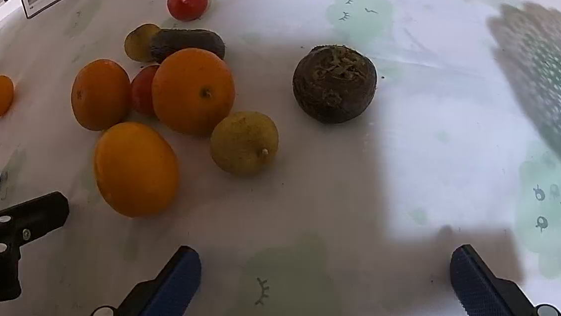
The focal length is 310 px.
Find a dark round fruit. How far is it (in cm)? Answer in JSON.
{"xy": [332, 79], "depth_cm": 12.9}
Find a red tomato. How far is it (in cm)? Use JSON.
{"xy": [189, 0], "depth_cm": 17.4}
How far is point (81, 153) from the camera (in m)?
0.14
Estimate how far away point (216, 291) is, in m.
0.11
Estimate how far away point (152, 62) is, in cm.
16.8
